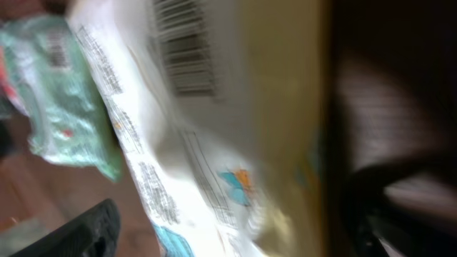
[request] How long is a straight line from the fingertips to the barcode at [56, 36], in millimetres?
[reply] 153 mm.
